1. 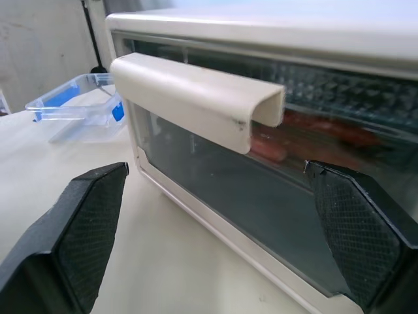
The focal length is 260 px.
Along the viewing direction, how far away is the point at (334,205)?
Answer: I'd say 3.1 inches.
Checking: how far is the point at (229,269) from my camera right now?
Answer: Approximately 8.9 inches.
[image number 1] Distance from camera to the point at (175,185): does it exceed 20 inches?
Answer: no
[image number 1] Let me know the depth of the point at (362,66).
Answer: I'd estimate 3.9 inches.
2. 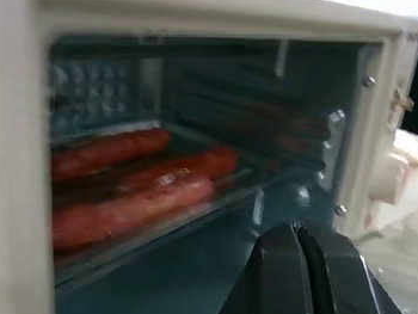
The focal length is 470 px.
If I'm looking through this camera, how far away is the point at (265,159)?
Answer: Estimated at 16.2 inches.
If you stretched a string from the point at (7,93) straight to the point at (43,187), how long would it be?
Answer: Best guess: 1.0 inches.
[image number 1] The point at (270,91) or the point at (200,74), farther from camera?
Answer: The farther one is the point at (200,74).
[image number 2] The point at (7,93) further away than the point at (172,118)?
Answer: no
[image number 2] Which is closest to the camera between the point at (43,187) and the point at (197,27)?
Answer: The nearer one is the point at (43,187).
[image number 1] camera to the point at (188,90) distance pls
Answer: I'd estimate 4.8 inches.
